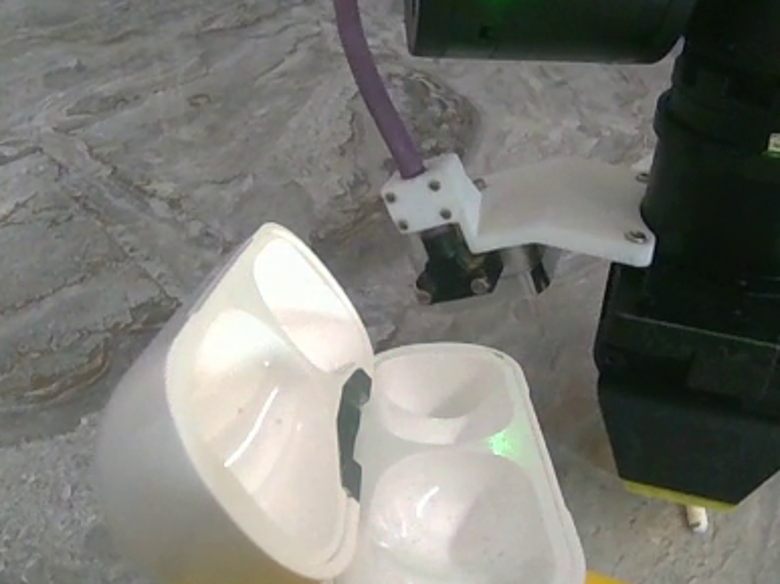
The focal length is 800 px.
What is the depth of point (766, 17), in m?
0.166
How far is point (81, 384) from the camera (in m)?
0.290
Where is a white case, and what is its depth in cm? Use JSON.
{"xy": [277, 459], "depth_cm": 6.5}
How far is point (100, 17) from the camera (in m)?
0.502
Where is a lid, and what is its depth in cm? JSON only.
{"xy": [227, 479], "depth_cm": 5.8}
